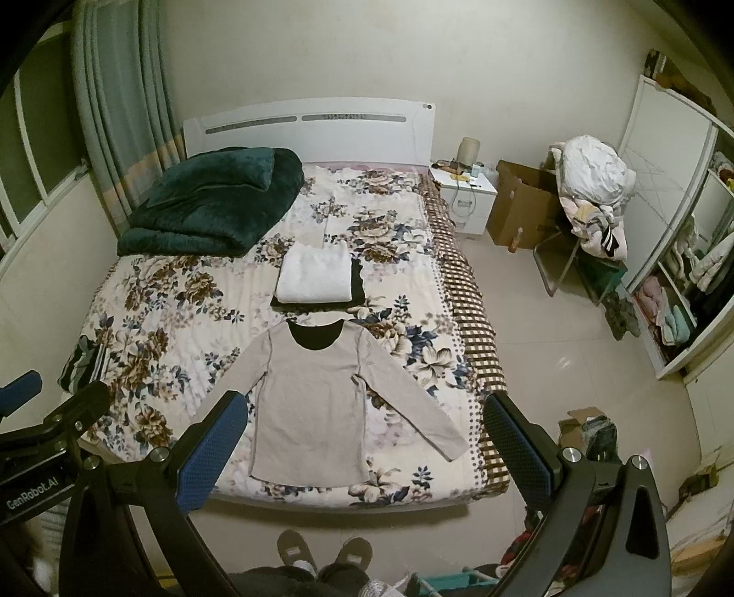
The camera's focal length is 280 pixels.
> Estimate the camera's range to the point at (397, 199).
It's roughly 139.6 cm from the lens.
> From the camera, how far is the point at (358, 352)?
Around 83.6 cm.
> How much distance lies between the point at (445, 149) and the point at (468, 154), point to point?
My estimate is 17.4 cm.
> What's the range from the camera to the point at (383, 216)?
Roughly 128.6 cm.
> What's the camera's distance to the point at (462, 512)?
88.0 cm from the camera.
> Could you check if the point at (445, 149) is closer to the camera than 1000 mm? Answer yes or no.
No
